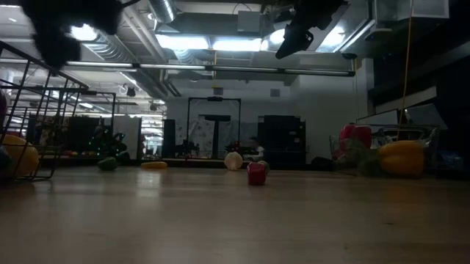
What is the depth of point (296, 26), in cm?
36.8
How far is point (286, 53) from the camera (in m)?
0.441
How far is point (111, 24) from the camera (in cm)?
36.5
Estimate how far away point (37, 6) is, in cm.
28.2
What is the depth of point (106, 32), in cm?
37.9
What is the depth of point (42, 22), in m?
0.280
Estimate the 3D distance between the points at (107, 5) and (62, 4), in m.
0.065
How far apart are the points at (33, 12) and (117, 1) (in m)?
0.113
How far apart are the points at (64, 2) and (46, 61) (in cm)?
8.2
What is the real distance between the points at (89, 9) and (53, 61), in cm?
9.2
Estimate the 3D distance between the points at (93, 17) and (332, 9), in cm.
35.3
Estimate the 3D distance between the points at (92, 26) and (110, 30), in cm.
2.6
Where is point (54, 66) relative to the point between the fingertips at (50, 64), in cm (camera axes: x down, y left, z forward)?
-0.3, 1.1, 2.1
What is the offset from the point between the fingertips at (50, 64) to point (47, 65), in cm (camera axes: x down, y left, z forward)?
-0.3, 1.7, 1.7
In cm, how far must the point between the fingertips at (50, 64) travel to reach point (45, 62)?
2.8
